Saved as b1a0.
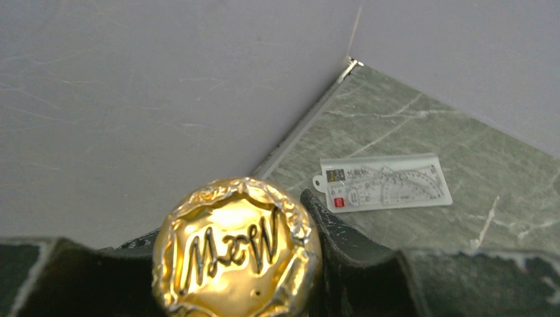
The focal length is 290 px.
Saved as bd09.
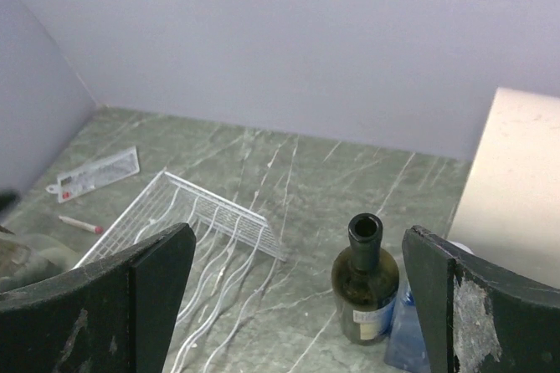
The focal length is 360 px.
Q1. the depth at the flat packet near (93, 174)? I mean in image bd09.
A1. Maybe 780 mm.

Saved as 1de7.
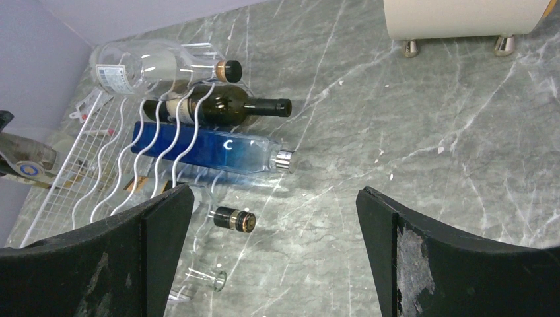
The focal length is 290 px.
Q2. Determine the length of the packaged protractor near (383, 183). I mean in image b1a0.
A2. Probably 189 mm.

